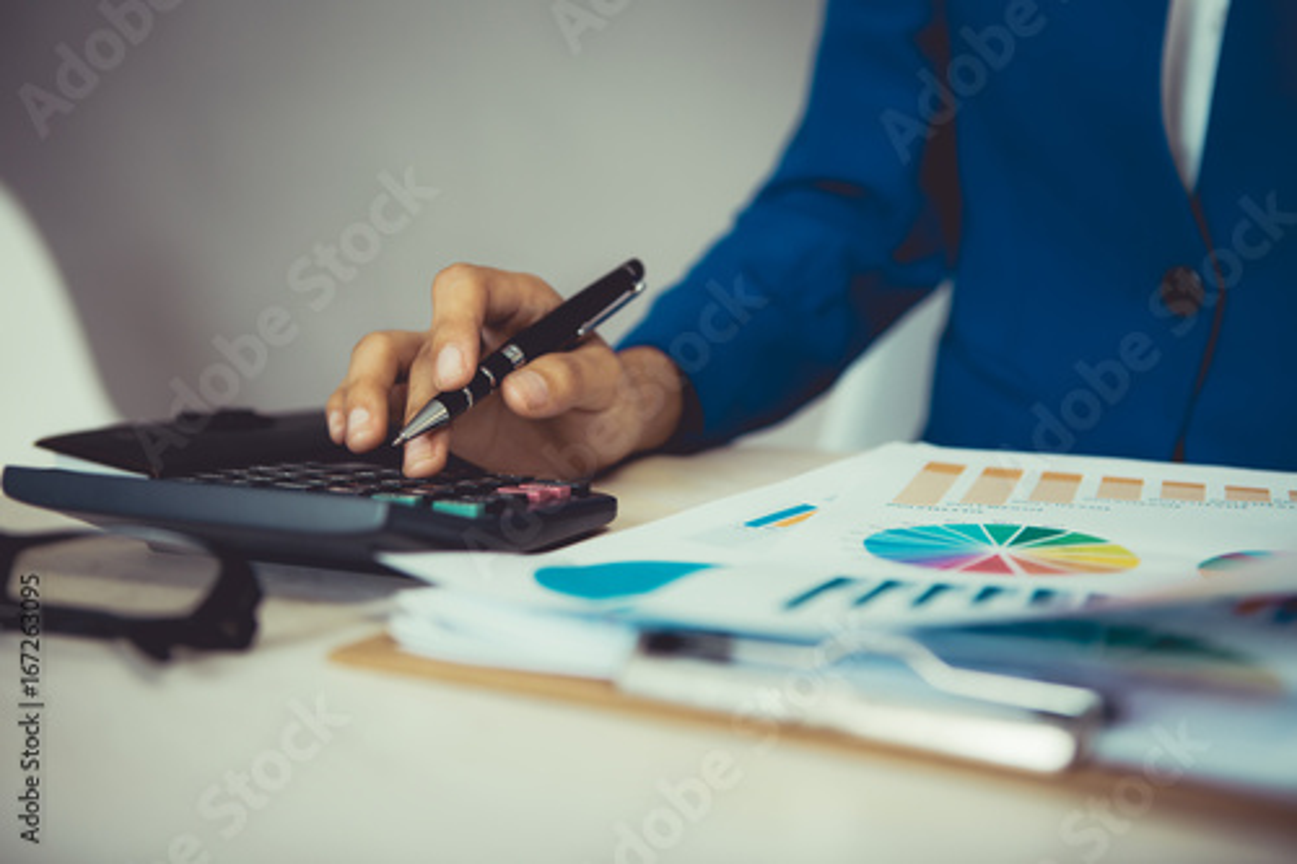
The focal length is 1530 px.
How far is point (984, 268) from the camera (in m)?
0.817
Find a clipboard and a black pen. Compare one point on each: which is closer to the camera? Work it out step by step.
Clipboard: at (821, 717), depth ≈ 34.8 cm
Black pen: at (533, 346), depth ≈ 58.6 cm
Depths: 34.8 < 58.6
Answer: clipboard
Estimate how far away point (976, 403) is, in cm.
80.8
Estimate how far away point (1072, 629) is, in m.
0.358
